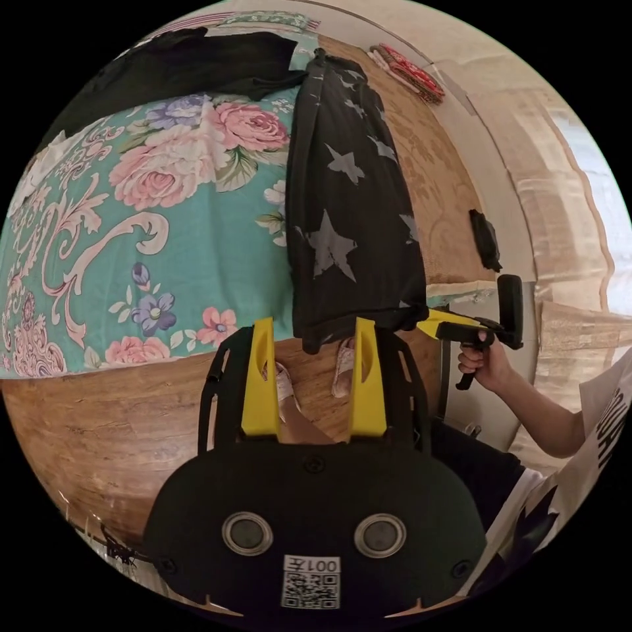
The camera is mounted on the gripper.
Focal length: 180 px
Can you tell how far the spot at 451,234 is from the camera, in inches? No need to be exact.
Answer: Estimated at 15in.
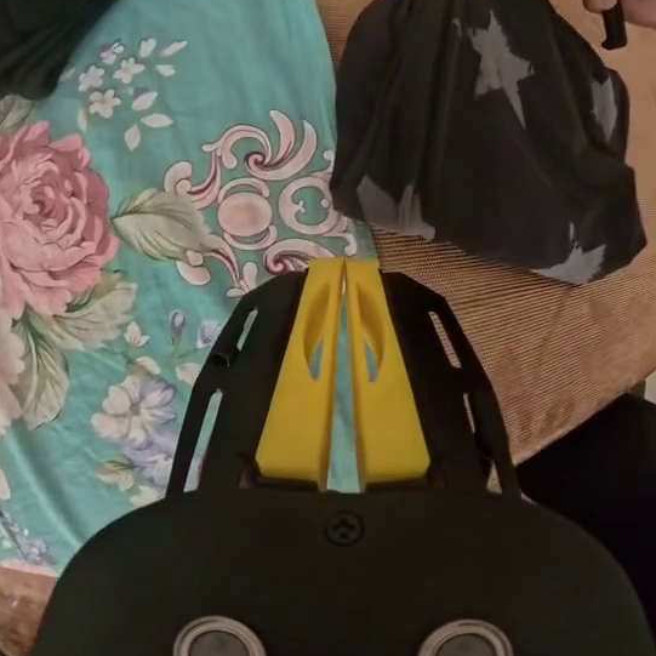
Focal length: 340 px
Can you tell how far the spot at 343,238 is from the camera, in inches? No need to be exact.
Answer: Estimated at 7in.
